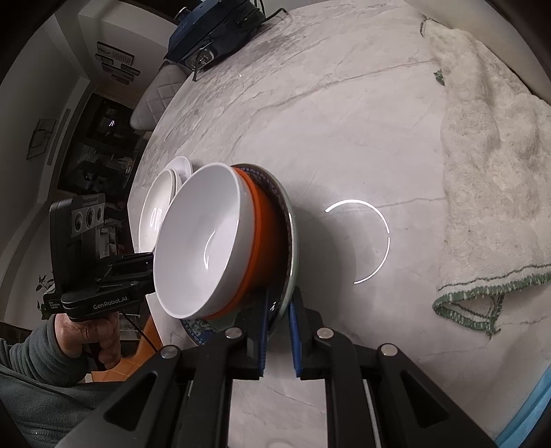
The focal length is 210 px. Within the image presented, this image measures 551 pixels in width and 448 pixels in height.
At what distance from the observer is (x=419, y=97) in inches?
4.71

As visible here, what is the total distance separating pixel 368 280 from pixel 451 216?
2.73 inches

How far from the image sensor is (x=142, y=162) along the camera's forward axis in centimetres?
68.4

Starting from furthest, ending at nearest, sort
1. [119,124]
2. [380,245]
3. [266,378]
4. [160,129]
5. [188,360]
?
1. [119,124]
2. [160,129]
3. [266,378]
4. [380,245]
5. [188,360]

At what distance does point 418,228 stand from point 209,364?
138 mm

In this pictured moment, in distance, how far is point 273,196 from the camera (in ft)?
0.42

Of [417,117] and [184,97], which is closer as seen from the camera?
[417,117]

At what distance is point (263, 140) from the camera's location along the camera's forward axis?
0.23 metres

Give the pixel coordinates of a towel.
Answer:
[488, 172]

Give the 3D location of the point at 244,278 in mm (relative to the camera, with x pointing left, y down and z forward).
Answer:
(18, 22, 114)

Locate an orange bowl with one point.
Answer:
(263,238)

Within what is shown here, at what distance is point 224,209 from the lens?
0.17 meters

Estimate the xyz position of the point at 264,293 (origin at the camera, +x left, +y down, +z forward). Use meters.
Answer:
(0.006, 0.030, 0.111)

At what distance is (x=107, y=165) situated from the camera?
3.07m

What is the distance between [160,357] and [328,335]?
6.7 centimetres

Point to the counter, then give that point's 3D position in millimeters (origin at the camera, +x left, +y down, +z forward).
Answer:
(326, 138), at (-46, -92, 173)

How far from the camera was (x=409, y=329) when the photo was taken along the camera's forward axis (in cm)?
10.6

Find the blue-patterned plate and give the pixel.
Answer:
(292, 238)

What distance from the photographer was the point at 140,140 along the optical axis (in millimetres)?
3516

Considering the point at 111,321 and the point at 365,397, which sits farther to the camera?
the point at 111,321

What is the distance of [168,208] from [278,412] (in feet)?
0.69
